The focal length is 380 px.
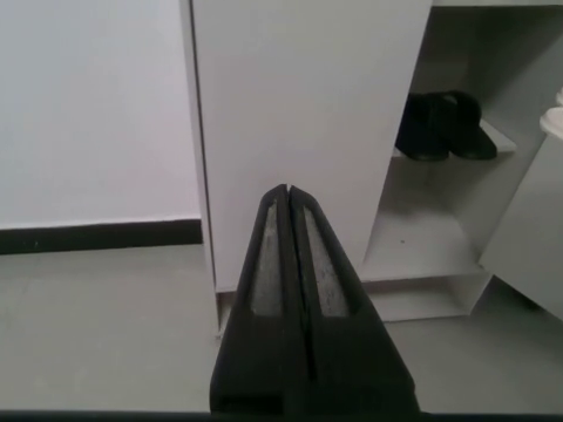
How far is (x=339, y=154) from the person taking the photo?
0.478 meters

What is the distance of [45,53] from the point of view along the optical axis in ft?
1.901

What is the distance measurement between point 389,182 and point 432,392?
409mm

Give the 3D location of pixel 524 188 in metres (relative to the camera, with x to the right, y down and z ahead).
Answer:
(0.345, -0.032, 0.566)

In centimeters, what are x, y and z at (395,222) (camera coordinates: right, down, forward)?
(21.9, 2.2, 75.3)

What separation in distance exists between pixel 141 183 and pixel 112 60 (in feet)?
0.775

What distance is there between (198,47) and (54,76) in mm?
377

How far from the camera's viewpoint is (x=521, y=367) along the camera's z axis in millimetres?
691

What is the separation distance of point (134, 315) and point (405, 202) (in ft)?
1.896

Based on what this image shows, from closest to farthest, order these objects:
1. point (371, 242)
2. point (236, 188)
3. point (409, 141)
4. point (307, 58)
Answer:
point (307, 58) → point (236, 188) → point (409, 141) → point (371, 242)

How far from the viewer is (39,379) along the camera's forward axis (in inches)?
23.97

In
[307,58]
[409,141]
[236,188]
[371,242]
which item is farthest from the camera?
[371,242]

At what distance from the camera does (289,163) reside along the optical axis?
47.2 cm

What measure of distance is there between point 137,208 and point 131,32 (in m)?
0.340

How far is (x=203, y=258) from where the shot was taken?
32.24 inches

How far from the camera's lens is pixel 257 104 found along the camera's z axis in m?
0.417

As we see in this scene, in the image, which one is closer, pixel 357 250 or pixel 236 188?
pixel 236 188

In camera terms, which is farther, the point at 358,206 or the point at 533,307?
the point at 533,307

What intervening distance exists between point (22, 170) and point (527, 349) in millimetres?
987

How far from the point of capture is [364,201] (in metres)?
0.534

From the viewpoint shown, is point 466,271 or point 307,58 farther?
point 466,271

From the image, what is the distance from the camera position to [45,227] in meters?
0.760

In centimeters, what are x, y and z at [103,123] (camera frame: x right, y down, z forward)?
(-31.4, -15.5, 66.0)
